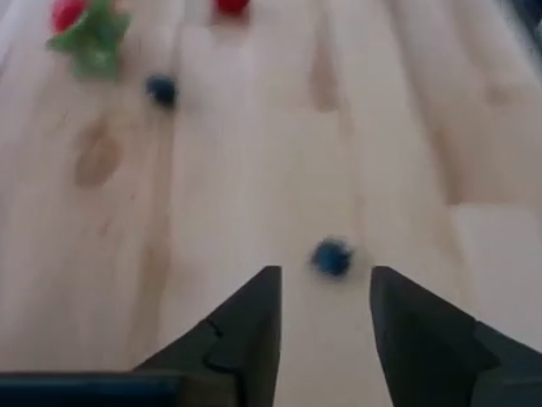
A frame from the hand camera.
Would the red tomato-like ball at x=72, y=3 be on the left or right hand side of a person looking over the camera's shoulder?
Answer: left
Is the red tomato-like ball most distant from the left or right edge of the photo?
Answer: right
